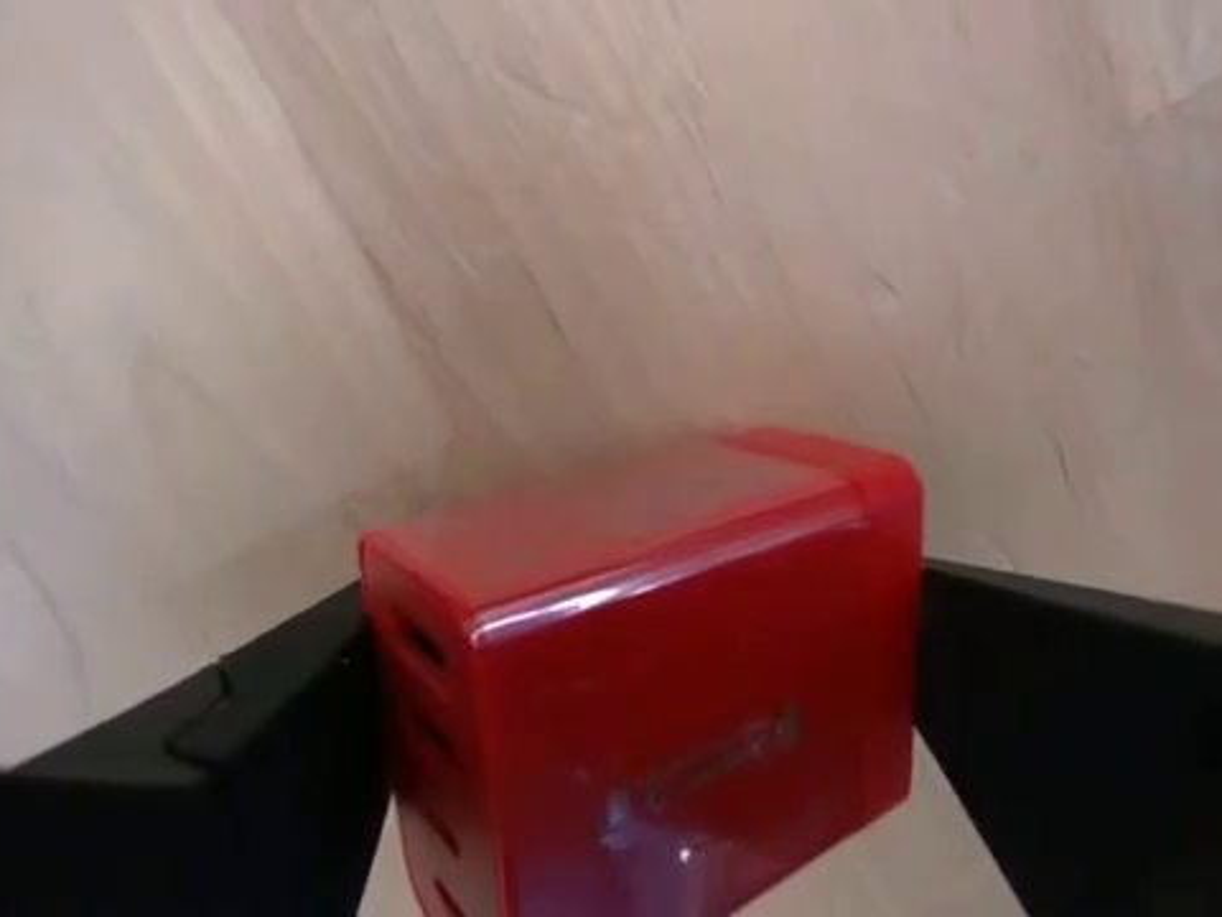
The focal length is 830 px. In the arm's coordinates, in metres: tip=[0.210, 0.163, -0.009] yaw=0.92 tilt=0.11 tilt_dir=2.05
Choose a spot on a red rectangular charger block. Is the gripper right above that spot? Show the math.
Red rectangular charger block: pixel (645, 620)
Spot straight below the gripper: (662, 595)
Offset right in the image ≈ -0.006 m
Offset up in the image ≈ 0.013 m (measured in the arm's xy plane; from this camera angle, the point appears below the landing spot)
Image right, in the arm's axes = (cos(yaw), sin(yaw)) = (cos(0.92), sin(0.92)) = (0.606, 0.796)
Image up, in the arm's axes = (-sin(yaw), cos(yaw)) = (-0.796, 0.606)
Move = offset right · image right + offset up · image up = -0.006 · (0.606, 0.796) + 0.013 · (-0.796, 0.606) = (-0.014, 0.003) m
Target = tip + move = (0.210, 0.163) + (-0.014, 0.003) = (0.196, 0.166) m
Length of the move = √((-0.014)² + 0.003²) = 0.014 m
Lined up (within 0.02 m)? 0.014 < 0.02, so yes
